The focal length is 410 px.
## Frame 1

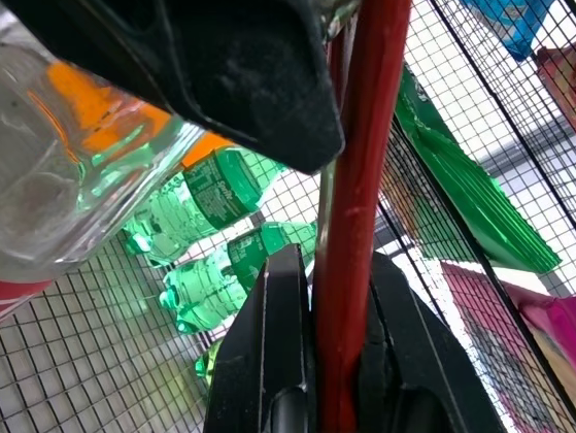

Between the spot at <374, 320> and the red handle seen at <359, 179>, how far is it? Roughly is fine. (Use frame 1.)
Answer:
approx. 1 inch
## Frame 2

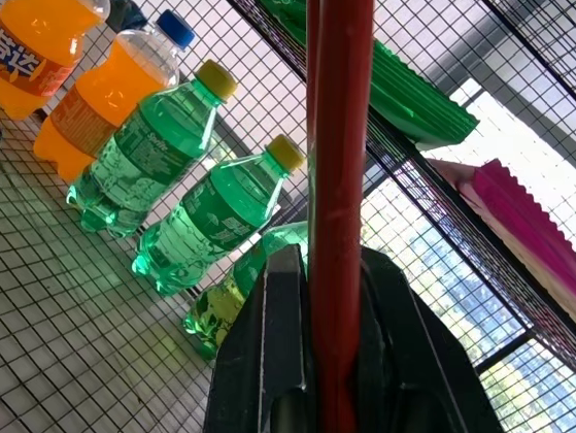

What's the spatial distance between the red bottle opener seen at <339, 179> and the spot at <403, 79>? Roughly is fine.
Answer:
approx. 4 inches
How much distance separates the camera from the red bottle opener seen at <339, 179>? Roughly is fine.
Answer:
approx. 2 inches
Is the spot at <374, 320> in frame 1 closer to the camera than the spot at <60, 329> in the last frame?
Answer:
yes
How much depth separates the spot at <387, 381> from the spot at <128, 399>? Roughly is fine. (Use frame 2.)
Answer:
approx. 6 inches
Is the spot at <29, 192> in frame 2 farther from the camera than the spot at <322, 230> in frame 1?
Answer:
yes
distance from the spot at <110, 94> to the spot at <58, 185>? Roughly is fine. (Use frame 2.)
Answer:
approx. 3 inches
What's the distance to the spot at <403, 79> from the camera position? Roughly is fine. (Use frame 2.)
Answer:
approx. 5 inches
